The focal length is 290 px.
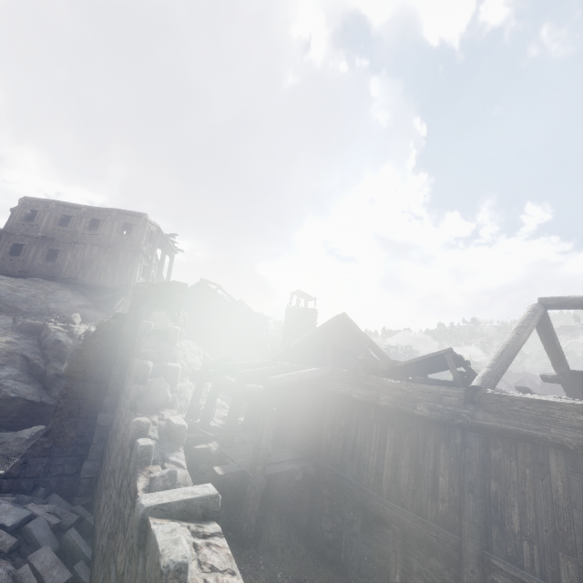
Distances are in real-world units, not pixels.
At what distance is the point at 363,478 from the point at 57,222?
25349mm

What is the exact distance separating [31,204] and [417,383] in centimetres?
2780

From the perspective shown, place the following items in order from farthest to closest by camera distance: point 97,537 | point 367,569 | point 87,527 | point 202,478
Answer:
point 202,478
point 367,569
point 87,527
point 97,537

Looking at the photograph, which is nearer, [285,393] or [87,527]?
[87,527]

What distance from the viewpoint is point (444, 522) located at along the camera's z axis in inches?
243

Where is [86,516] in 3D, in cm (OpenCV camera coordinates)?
(-425, 466, 605)

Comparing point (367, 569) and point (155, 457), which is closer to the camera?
point (155, 457)

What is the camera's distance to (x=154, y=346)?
6266mm

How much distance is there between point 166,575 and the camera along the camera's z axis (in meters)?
2.09

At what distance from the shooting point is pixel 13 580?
4.27 meters

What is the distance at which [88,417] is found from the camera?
7.11 metres

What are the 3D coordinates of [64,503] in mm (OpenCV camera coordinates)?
(-4885, 4552, 6266)

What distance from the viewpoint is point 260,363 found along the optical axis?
1362 cm

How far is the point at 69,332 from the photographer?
13.6 metres

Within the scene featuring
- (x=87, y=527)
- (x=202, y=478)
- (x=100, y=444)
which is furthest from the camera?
(x=202, y=478)

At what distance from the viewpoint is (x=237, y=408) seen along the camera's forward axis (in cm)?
1041

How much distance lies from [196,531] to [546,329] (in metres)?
12.0

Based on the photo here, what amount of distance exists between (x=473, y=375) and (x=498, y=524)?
3826 mm

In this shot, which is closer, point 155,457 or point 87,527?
point 155,457

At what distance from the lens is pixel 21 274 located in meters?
20.0

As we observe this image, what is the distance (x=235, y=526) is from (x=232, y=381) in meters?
4.36

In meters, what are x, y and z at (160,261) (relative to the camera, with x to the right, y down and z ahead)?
(-11.57, -2.62, 25.80)

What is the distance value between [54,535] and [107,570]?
2011 millimetres
